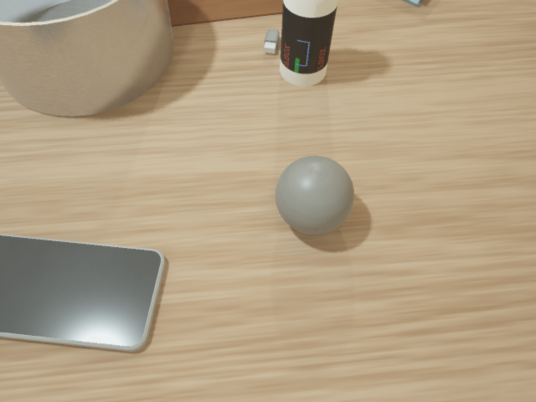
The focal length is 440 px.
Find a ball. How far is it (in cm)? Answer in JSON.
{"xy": [314, 194], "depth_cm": 29.2}
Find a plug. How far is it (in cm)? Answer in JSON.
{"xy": [271, 41], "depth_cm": 43.1}
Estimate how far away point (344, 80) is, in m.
0.419
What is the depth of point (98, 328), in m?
0.289
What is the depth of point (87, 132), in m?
0.382
